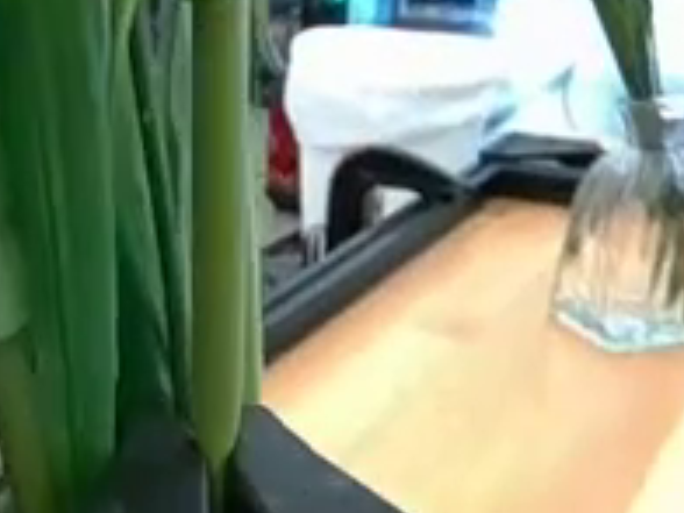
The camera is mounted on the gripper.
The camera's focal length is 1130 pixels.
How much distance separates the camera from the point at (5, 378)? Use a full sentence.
The estimated depth of the point at (5, 378) from the camera is 11.0 centimetres.
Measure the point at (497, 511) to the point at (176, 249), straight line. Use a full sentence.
distance from the point at (497, 511) to the point at (176, 249) is roughly 31.3 centimetres
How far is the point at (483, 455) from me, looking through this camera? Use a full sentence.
Looking through the camera, the point at (483, 455) is about 44.6 centimetres away.
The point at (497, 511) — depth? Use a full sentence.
From the viewpoint of this photo, the point at (497, 511) is 40.9 centimetres away.
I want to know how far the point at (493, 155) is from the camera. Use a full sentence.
Measured from the camera, the point at (493, 155) is 76.8 centimetres away.
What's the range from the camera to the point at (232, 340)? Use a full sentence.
From where the picture was taken, the point at (232, 340) is about 10.0 centimetres away.
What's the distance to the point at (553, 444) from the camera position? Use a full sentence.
Along the camera's viewing axis, the point at (553, 444) is 45.9 centimetres out.
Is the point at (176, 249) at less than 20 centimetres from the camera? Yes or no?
yes
